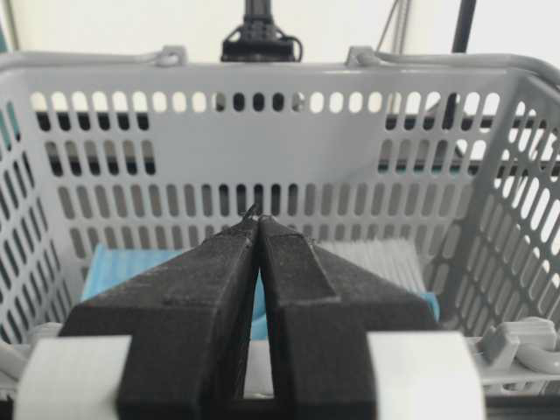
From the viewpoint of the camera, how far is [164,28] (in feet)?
3.492
